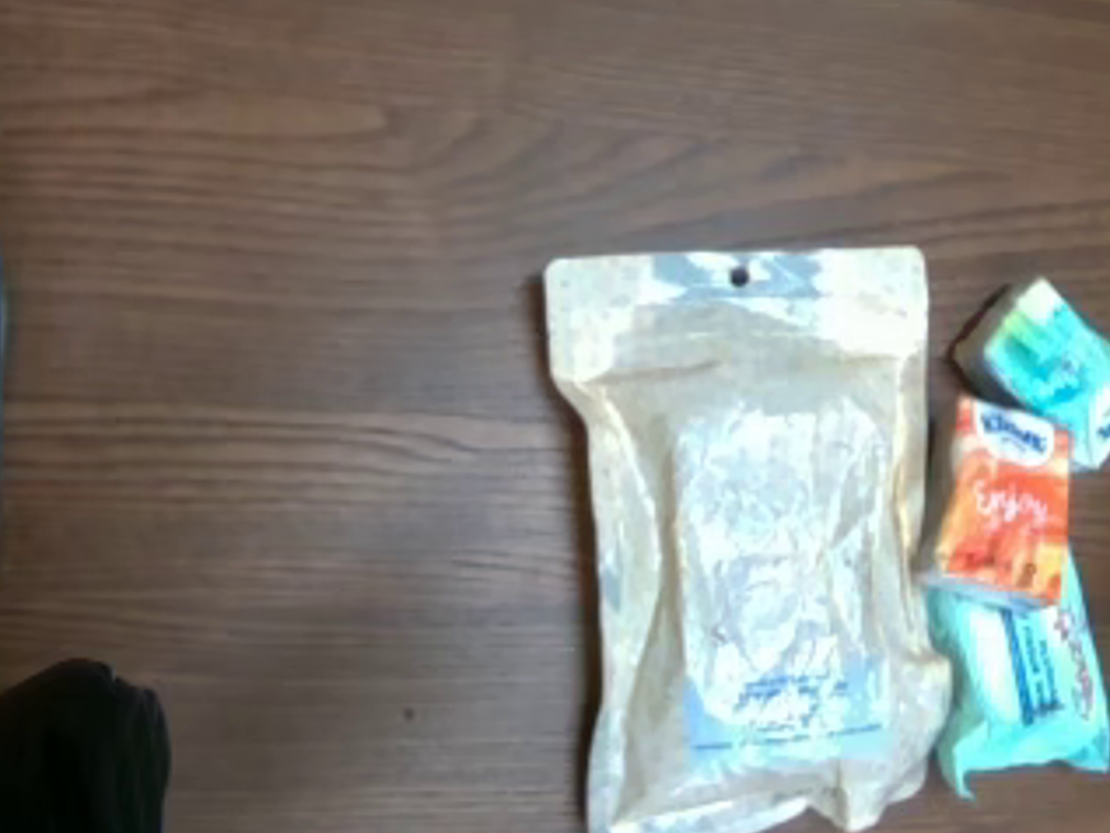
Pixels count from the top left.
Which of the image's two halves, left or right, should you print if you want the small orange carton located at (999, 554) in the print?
Right
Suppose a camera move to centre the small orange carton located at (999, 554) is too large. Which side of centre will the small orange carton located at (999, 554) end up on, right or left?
Left
